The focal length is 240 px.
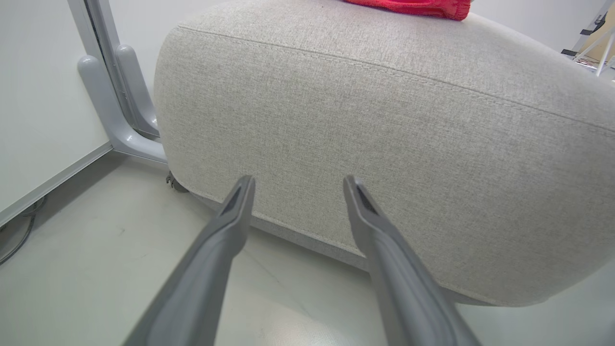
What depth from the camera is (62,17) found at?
330 mm

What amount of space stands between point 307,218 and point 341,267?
172 mm

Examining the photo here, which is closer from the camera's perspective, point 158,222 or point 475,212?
point 475,212

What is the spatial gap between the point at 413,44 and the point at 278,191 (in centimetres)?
20.1

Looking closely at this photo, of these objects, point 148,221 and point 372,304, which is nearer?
point 372,304

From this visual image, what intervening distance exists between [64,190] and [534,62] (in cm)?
75.8

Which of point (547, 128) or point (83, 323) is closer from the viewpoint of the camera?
point (547, 128)

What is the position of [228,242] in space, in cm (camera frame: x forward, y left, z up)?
(7.8, 2.6, -2.6)

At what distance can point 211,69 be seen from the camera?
0.234 meters

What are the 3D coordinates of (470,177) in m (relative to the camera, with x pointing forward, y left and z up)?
(0.192, -0.136, -0.010)

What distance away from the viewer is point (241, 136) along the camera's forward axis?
0.824 ft

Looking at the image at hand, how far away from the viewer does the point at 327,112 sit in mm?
209

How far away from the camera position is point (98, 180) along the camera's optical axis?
0.487 meters

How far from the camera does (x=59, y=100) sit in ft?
1.180

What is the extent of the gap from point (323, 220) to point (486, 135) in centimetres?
18.0

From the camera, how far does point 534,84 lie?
0.603ft

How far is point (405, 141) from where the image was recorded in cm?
19.8
